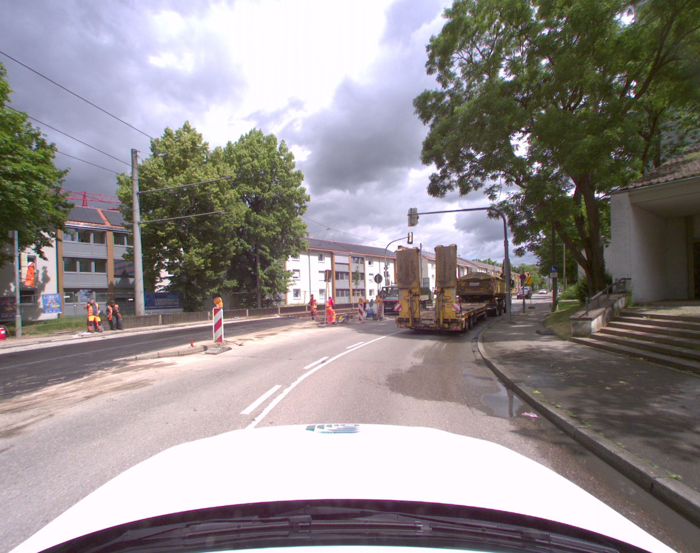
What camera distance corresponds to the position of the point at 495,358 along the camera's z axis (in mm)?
7690

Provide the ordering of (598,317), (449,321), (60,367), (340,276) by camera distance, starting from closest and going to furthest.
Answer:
(60,367) < (598,317) < (449,321) < (340,276)

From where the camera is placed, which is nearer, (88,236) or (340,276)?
(88,236)

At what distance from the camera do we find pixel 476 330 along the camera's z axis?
14.5 m

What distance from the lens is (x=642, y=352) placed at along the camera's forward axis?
710 cm

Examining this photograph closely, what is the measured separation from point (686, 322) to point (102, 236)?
38.0 metres

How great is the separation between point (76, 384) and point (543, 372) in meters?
8.61

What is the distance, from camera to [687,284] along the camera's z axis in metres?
15.3

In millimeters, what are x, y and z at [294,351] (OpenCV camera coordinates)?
(-1645, 2147, 9330)

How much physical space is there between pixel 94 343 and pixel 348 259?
138 ft

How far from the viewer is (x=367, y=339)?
1197 centimetres

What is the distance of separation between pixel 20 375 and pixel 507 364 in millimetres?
10146

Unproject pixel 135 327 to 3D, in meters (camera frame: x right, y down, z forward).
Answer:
(-11.43, 2.65, 16.61)

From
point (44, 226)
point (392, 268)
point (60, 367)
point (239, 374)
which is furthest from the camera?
point (392, 268)

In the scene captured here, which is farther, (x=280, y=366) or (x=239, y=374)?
(x=280, y=366)

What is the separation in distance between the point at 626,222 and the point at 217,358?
14443 millimetres

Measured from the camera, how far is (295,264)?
44.6m

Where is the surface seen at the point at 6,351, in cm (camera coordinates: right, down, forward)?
(-1067, 230, 937)

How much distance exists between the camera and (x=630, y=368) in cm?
609

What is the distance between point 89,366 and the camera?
7072mm

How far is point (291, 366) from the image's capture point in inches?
287

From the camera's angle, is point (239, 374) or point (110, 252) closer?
point (239, 374)

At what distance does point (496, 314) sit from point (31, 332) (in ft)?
86.5
